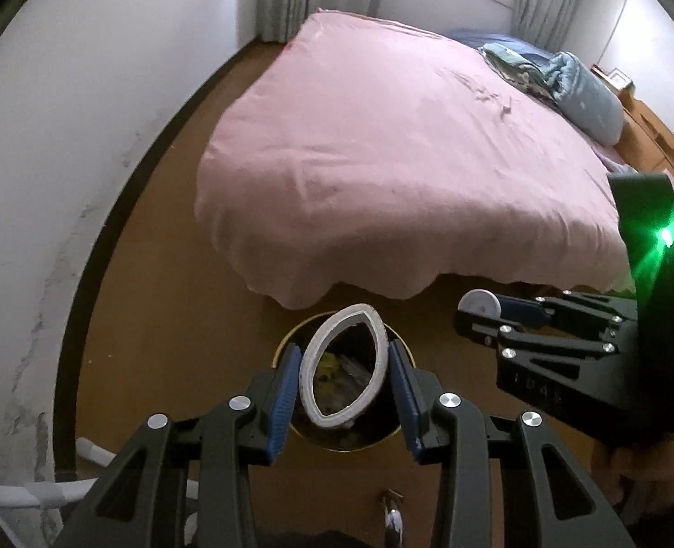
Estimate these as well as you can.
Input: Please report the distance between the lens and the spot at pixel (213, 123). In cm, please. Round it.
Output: 112 centimetres
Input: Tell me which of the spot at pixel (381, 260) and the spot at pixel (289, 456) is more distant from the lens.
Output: the spot at pixel (289, 456)
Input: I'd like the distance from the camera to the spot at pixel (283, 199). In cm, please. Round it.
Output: 37 centimetres
